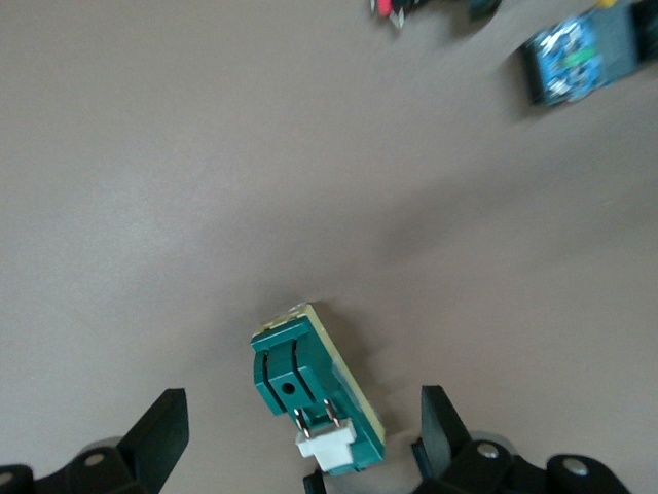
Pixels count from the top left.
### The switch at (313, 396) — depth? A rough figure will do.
about 251 millimetres

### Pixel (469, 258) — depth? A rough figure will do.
about 252 millimetres

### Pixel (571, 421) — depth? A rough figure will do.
about 279 millimetres

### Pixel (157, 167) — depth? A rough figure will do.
about 263 millimetres

